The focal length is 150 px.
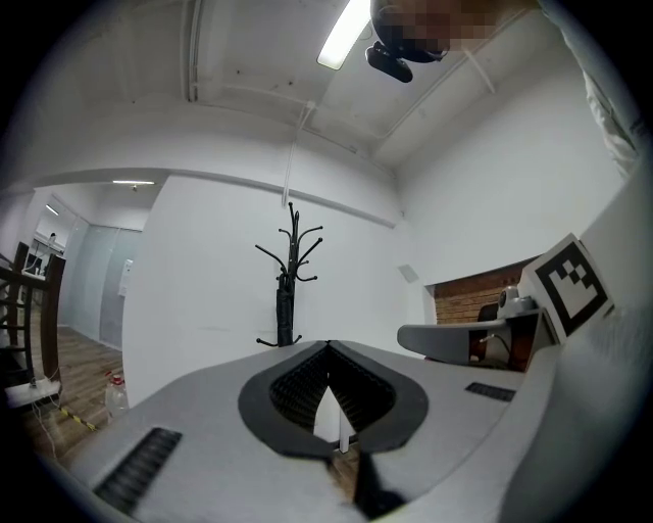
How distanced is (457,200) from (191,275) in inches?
94.07

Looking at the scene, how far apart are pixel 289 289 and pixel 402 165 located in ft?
8.171

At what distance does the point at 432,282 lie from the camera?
4.608ft

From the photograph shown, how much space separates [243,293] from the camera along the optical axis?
932mm

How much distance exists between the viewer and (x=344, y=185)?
5.270ft

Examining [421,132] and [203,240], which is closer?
[203,240]

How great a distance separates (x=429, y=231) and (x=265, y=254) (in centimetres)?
168.4

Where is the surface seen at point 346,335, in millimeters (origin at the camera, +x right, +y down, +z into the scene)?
(151, 589, 1139)

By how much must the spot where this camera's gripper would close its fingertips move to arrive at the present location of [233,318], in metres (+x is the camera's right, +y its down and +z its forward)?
(-0.605, 0.310, 0.746)

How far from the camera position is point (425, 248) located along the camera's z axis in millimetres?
1539

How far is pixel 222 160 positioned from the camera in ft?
3.599

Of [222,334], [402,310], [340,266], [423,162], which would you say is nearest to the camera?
[222,334]

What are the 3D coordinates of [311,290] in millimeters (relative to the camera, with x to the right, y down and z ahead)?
(-117, 224, 1145)

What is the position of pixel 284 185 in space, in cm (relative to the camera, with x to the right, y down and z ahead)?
(-38.7, -68.0, 127.5)

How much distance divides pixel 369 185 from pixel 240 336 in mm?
2059

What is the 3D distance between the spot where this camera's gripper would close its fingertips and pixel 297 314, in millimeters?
1012

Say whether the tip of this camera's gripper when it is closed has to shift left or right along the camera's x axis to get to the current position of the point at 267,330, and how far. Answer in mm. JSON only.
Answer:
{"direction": "left", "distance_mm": 396}

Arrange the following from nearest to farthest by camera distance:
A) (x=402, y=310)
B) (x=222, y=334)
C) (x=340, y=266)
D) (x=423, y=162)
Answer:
(x=222, y=334), (x=340, y=266), (x=402, y=310), (x=423, y=162)

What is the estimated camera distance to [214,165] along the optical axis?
105.0 cm

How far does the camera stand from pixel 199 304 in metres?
0.788

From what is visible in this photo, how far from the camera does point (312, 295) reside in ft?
3.722

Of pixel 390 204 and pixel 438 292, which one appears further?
pixel 390 204

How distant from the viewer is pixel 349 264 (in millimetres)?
1368

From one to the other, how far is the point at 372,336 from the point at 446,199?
161.2 centimetres

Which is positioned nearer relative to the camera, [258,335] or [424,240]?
[258,335]

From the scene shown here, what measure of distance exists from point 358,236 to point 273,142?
55.32 inches

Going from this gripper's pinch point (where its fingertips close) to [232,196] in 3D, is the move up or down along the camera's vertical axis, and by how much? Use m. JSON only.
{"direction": "up", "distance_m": 0.584}
